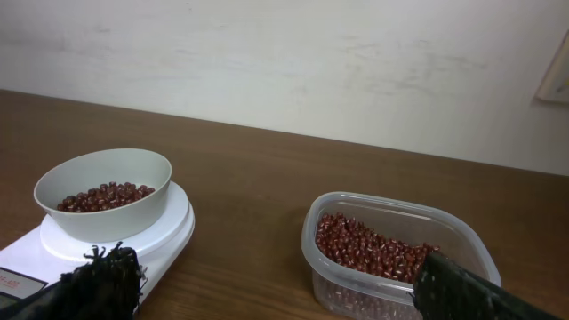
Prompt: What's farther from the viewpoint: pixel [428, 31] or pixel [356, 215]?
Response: pixel [428, 31]

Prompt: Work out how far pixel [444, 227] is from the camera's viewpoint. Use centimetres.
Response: 29.1

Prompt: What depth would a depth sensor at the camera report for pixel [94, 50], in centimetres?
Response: 64.7

